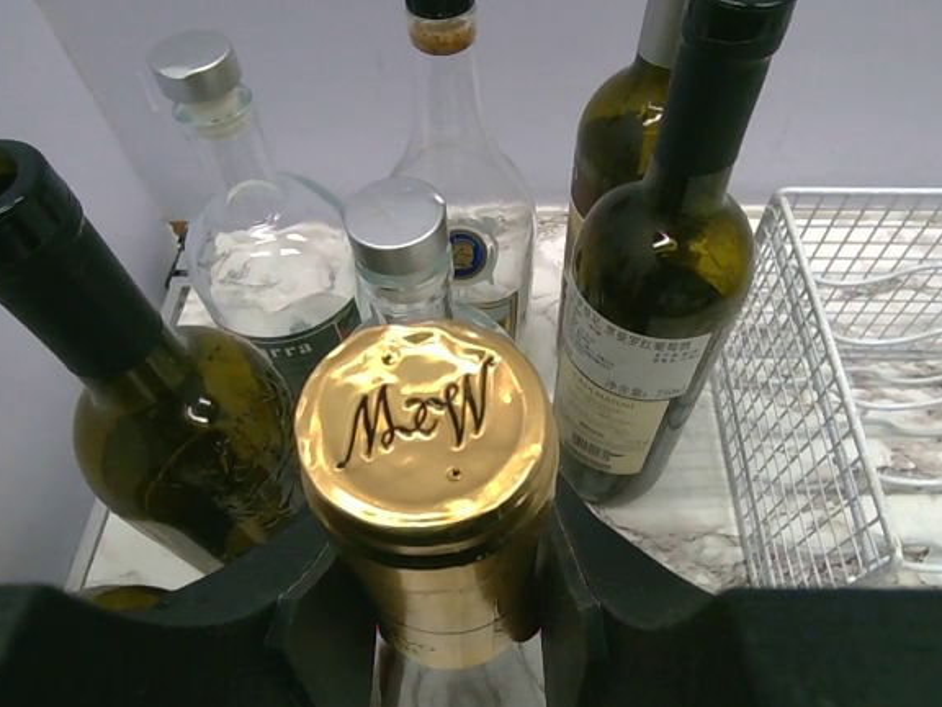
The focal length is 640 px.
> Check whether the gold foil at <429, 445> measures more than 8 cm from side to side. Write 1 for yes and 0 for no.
0
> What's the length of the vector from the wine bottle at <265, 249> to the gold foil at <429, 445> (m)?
0.273
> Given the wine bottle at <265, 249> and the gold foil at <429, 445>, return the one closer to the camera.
gold foil
